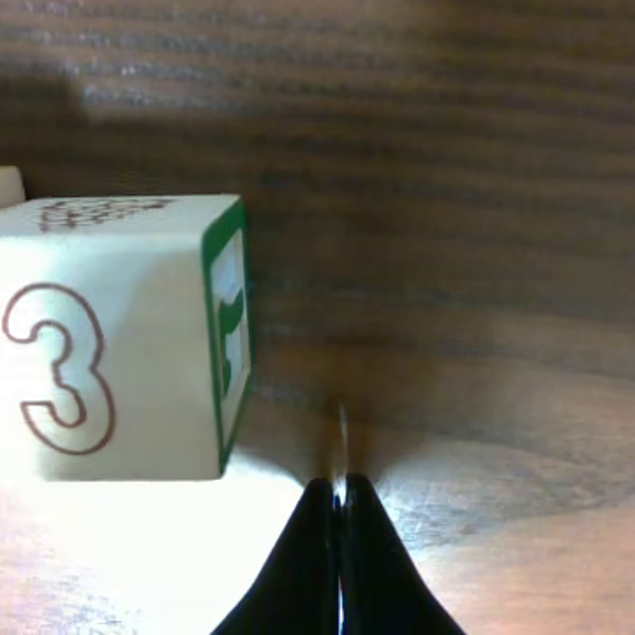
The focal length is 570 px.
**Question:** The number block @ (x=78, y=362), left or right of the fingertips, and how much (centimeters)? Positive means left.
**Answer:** 2.6

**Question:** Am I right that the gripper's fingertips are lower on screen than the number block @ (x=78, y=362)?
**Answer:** yes

